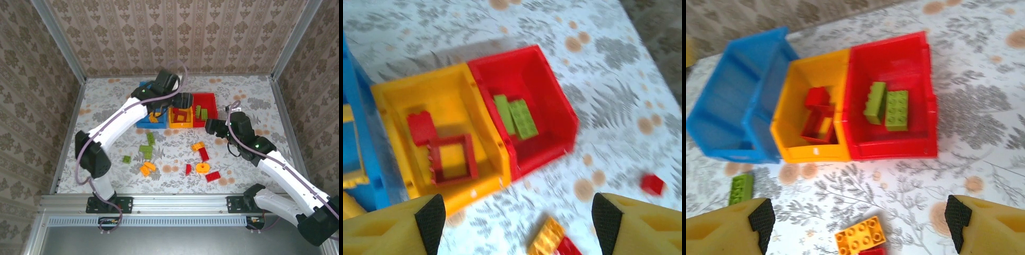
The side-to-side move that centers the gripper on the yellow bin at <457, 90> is 9.4 cm left.
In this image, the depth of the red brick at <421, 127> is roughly 28.4 cm.
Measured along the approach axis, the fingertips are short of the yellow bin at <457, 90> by 25.2 cm.
